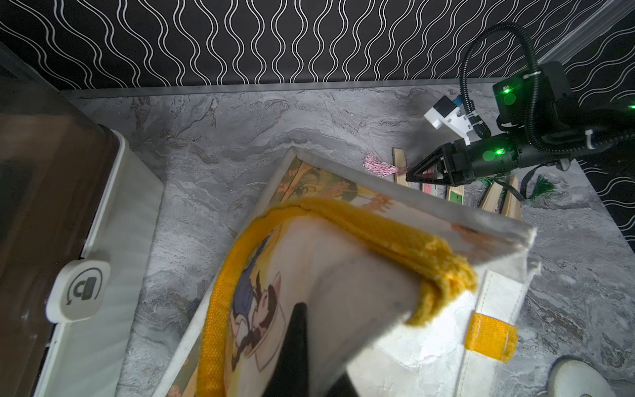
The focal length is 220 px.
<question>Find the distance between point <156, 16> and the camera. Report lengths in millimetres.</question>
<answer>about 360 mm</answer>
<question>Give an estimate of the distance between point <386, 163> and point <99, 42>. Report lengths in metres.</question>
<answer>about 0.556 m</answer>
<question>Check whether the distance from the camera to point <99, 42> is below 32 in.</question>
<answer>yes</answer>
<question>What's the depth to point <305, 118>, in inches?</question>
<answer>about 18.6 in</answer>
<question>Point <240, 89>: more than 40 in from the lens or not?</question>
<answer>no</answer>
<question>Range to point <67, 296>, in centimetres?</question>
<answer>about 19.0 cm</answer>
